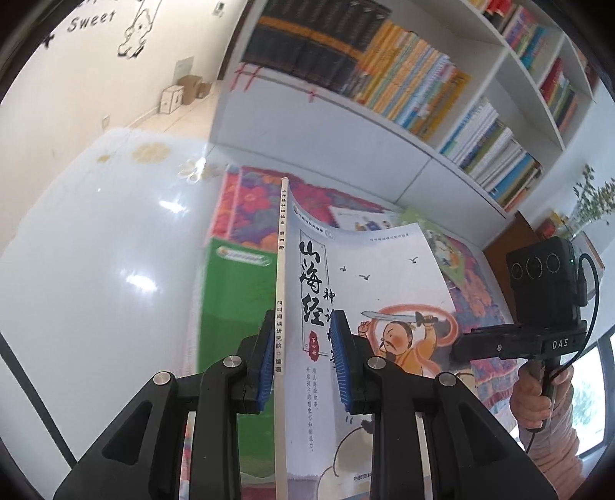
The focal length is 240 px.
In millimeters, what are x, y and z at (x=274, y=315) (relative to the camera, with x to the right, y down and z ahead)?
(-14, 28, 108)

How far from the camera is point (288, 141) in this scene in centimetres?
46.3

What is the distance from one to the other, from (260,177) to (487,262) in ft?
2.882

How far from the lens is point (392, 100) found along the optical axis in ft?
1.405

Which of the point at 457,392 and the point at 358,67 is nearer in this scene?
the point at 457,392

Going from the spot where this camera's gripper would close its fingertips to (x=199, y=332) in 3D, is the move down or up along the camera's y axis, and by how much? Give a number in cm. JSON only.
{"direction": "down", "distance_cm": 3.9}

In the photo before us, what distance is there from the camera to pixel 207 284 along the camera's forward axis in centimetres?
24.1

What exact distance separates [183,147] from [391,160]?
47.0 cm

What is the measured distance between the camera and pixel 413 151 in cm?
48.6

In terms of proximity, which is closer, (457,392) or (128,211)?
(457,392)

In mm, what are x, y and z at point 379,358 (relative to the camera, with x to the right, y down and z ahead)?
(27, 37, 77)

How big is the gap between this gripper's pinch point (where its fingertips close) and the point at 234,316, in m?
0.128

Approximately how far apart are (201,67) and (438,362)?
3744 millimetres

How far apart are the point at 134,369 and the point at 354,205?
47.3cm

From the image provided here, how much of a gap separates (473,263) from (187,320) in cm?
75.7

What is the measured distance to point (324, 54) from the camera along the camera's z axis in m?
0.330

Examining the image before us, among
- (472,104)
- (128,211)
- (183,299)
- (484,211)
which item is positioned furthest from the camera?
(484,211)

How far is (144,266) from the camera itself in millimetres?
235

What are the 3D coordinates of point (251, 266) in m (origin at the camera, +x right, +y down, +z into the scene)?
(-0.065, 0.012, 0.282)

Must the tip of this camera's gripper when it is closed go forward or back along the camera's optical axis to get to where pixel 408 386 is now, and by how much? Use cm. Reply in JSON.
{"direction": "back", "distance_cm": 6.8}

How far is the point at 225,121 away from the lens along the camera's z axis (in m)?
0.414

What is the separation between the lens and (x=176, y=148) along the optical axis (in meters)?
0.393

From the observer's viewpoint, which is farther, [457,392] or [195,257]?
[195,257]

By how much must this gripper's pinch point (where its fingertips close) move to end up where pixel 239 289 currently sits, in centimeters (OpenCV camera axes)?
(-7.3, 0.2, 12.5)

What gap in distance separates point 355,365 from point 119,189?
402 millimetres

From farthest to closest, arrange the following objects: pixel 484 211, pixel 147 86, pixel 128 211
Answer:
pixel 147 86, pixel 484 211, pixel 128 211

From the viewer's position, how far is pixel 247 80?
1.142 ft
